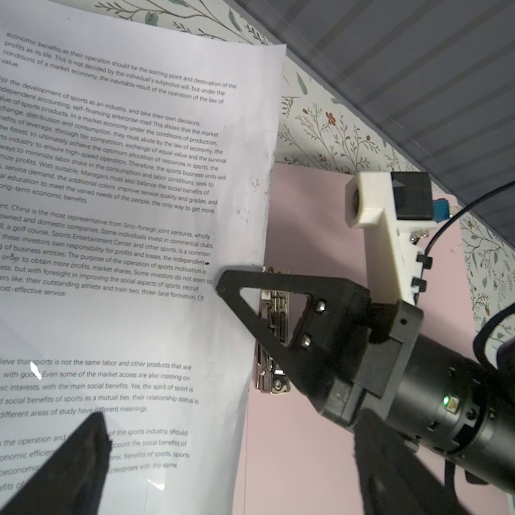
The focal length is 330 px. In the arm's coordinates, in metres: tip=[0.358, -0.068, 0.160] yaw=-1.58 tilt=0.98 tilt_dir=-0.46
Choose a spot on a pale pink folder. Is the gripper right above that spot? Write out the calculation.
Pale pink folder: pixel (297, 483)
Spot straight below the gripper: (100, 405)
Offset right in the picture ≈ 0.154 m
Offset up in the picture ≈ -0.056 m
Picture right, in the arm's axes = (cos(yaw), sin(yaw)) = (cos(-1.58), sin(-1.58)) = (-0.009, -1.000)
Picture up, in the arm's axes = (-sin(yaw), cos(yaw)) = (1.000, -0.009)
Move = offset right · picture right + offset up · picture up = 0.154 · (-0.009, -1.000) + (-0.056) · (1.000, -0.009) = (-0.057, -0.153) m
New position = tip + move = (0.358, -0.068) + (-0.057, -0.153) = (0.301, -0.221) m
Distance to move = √((-0.057)² + (-0.153)²) = 0.163 m
Lined up (within 0.02 m)? 0.163 ≥ 0.02, so no
